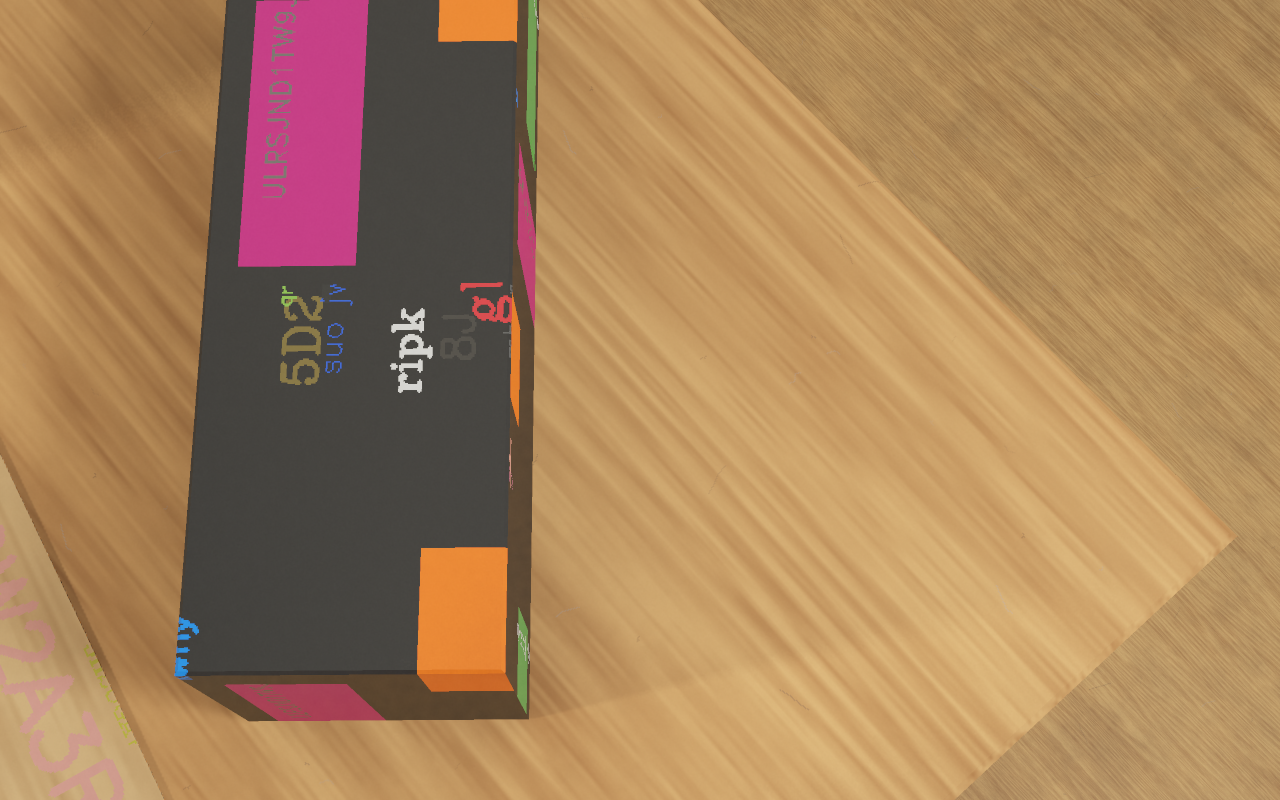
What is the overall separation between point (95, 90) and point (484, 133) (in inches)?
5.76

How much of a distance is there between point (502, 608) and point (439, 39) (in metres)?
0.137

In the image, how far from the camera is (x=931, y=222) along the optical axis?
144.7cm

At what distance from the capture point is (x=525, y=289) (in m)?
0.437

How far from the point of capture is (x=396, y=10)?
0.419 m

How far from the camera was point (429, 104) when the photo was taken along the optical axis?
41.1 centimetres

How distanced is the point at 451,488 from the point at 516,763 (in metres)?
0.088

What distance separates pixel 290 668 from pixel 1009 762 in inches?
40.39

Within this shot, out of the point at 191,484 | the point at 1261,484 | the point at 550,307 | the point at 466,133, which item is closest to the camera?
the point at 191,484

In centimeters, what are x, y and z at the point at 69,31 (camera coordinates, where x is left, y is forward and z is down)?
(16.2, 49.9, -10.4)

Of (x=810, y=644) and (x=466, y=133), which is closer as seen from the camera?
(x=466, y=133)

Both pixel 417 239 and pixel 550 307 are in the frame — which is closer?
pixel 417 239

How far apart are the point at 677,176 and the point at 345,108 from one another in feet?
0.352

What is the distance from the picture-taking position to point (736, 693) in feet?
1.441

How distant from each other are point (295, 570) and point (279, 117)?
108 mm

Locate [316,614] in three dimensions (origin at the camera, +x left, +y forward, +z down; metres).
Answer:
(0.069, 0.374, 0.046)

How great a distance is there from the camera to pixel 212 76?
0.494 m

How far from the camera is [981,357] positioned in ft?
1.528

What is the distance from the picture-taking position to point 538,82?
493 millimetres

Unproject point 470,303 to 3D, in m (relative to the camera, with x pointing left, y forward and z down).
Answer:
(0.038, 0.395, -0.022)

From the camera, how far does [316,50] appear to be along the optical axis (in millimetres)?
416

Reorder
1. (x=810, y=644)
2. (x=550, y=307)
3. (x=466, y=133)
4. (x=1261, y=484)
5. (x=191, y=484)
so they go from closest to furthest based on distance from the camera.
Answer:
1. (x=191, y=484)
2. (x=466, y=133)
3. (x=810, y=644)
4. (x=550, y=307)
5. (x=1261, y=484)

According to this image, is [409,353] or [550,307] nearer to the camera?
[409,353]
